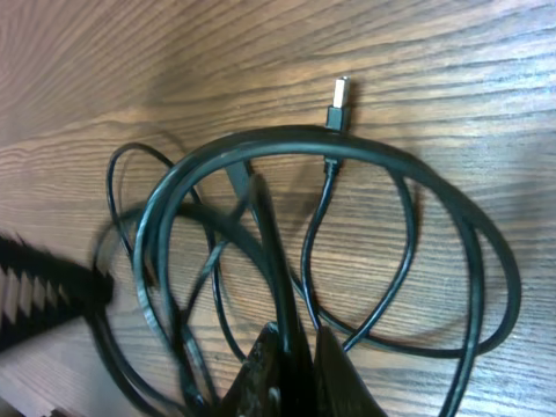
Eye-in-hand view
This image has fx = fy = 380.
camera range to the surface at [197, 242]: 28.8 cm
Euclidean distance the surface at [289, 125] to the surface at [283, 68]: 3.2 cm
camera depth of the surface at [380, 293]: 19.9 cm
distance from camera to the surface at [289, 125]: 21.4 cm
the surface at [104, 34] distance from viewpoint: 31.2 cm
